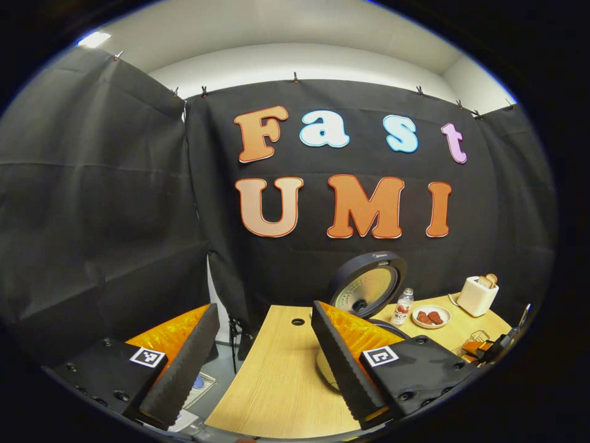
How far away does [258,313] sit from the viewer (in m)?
1.060

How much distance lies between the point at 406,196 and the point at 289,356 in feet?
2.979

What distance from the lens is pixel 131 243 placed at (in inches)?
19.13

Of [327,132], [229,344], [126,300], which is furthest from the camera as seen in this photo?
[229,344]

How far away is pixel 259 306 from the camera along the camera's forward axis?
1.050m

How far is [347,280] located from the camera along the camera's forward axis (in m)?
0.402

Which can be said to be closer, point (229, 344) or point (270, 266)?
point (270, 266)

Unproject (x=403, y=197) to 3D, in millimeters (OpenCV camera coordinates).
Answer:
(530, -127, 841)

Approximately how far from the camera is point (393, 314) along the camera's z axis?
66.5 cm

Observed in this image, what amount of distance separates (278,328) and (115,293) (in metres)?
0.644

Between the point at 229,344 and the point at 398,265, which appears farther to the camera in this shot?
the point at 229,344

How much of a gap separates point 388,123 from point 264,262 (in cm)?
103.2

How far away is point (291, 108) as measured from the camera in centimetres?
83.8

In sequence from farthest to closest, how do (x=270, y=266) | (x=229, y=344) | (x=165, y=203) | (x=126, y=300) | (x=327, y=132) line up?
(x=229, y=344) → (x=270, y=266) → (x=327, y=132) → (x=165, y=203) → (x=126, y=300)

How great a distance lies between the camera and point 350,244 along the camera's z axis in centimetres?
88.8

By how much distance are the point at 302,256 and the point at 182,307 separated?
0.630m

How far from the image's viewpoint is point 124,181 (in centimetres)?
46.3

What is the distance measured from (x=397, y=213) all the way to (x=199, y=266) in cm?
103.2

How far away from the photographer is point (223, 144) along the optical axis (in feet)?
2.885

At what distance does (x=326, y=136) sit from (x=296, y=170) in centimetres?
24.5

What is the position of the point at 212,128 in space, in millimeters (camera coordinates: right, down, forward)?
(-423, -577, 886)

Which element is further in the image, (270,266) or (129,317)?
(270,266)

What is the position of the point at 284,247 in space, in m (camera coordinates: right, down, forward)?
(-0.047, 0.138, 0.924)
